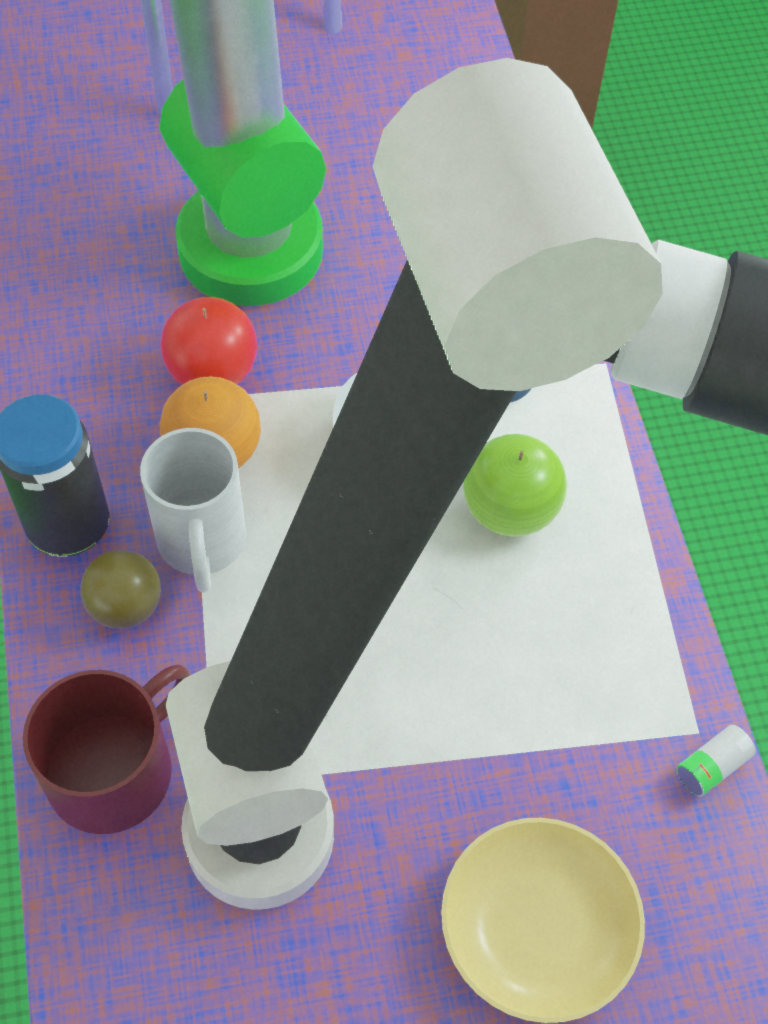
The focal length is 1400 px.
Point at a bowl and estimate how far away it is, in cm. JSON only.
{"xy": [543, 920], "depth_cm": 91.5}
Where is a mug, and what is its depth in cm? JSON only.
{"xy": [191, 481], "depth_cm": 105.0}
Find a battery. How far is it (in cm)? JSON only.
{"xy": [716, 760], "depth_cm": 95.1}
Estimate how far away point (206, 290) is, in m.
1.169
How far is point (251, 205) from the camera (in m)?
1.077
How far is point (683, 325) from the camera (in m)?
0.664
